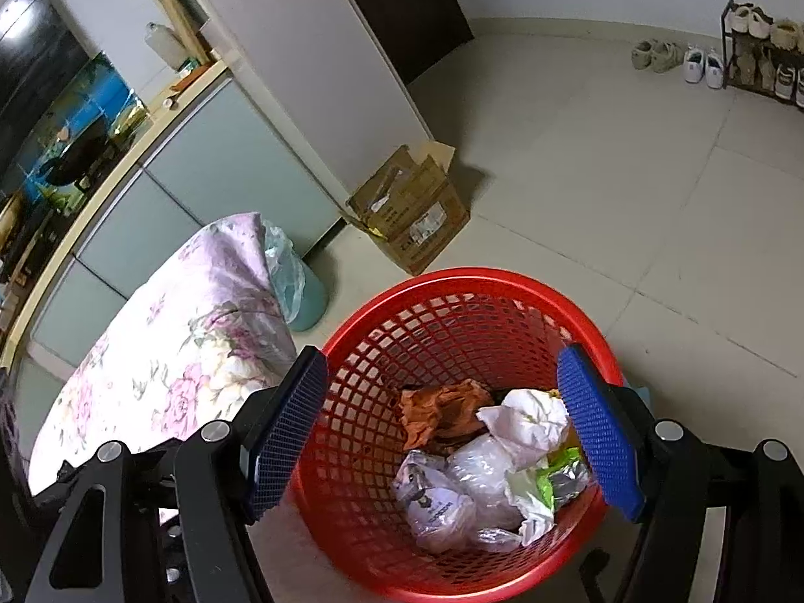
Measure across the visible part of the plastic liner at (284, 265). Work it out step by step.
True size ~ 28.0 cm
Edge pixels: (277, 227), (295, 318)
Size in pixels = sqrt((295 - 277)**2 + (318 - 227)**2) = 93 px
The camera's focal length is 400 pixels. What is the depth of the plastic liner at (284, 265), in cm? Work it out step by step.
Distance = focal length * true size / size in pixels = 400 * 28.0 / 93 = 120.4 cm
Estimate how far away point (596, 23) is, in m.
1.57
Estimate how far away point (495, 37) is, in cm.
203.1
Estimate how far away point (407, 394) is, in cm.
28.5
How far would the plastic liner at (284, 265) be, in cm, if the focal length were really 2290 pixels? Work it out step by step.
Distance = focal length * true size / size in pixels = 2290 * 28.0 / 93 = 689.5 cm
